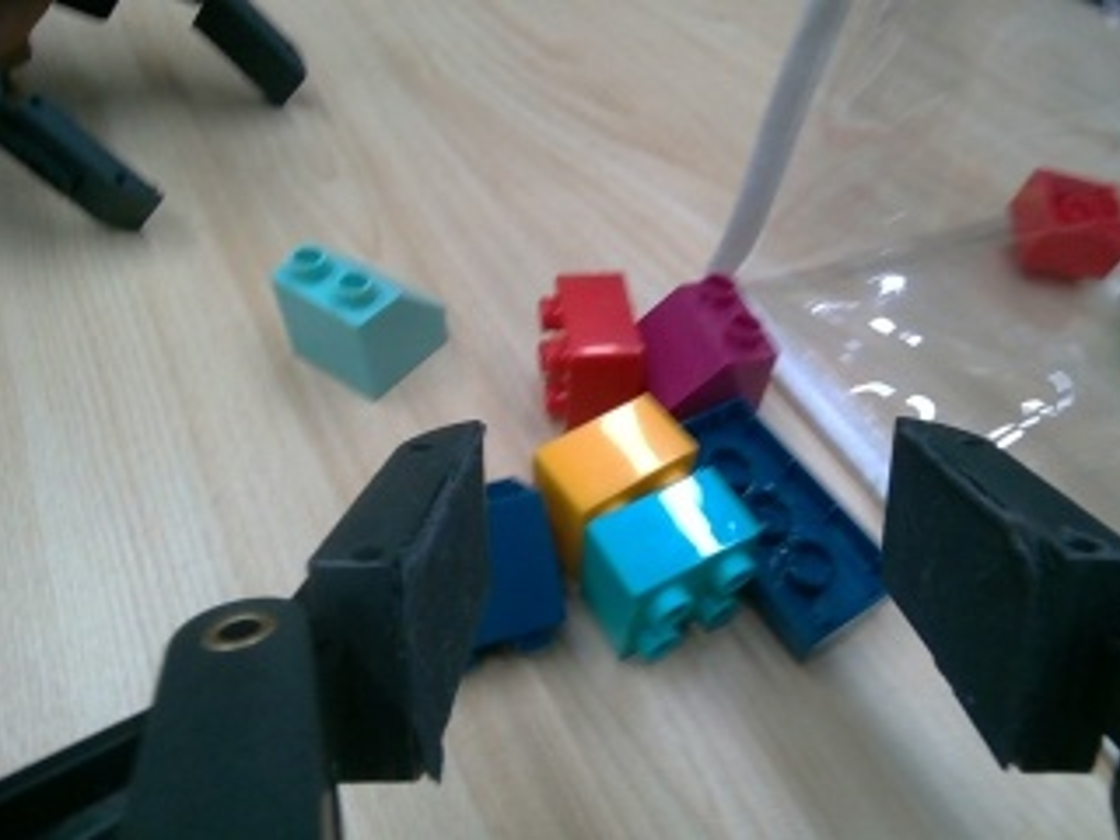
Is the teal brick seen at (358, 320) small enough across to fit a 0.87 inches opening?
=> no
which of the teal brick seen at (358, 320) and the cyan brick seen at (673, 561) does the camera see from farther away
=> teal brick
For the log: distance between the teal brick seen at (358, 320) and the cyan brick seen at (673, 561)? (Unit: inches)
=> 4.0
